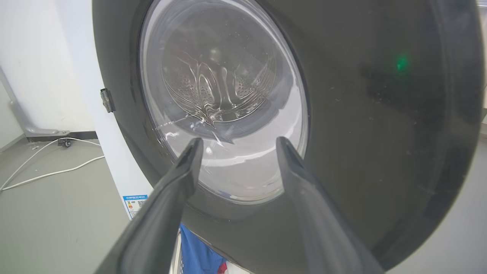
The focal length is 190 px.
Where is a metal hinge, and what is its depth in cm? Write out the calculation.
Position in the image: (107, 99)
Opposite edges: (104, 88), (110, 111)
Apparent size = sqrt((110 - 104)^2 + (111 - 88)^2) = 24 px
Physical size: about 4.6 cm
Distance from the camera = focal length * physical size / apparent size = 190 * 4.6 / 24 = 36.4 cm
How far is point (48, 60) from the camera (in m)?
0.80
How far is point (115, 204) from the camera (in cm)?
67.7
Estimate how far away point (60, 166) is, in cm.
83.2
